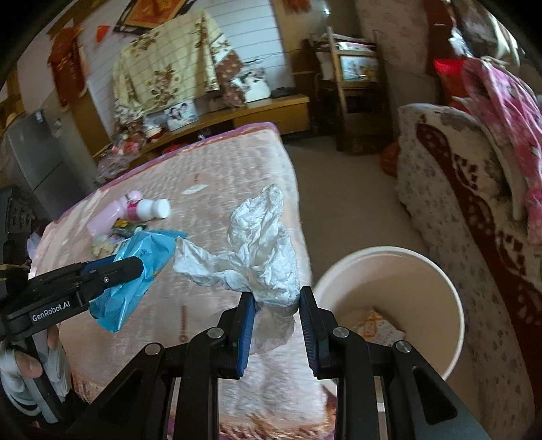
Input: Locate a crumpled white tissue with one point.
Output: <261, 244>
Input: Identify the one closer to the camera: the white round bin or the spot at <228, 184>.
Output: The white round bin is nearer the lens.
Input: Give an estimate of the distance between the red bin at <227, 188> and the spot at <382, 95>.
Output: The camera can't see the red bin from here.
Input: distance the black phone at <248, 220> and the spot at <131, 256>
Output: No black phone in view, so I can't say.
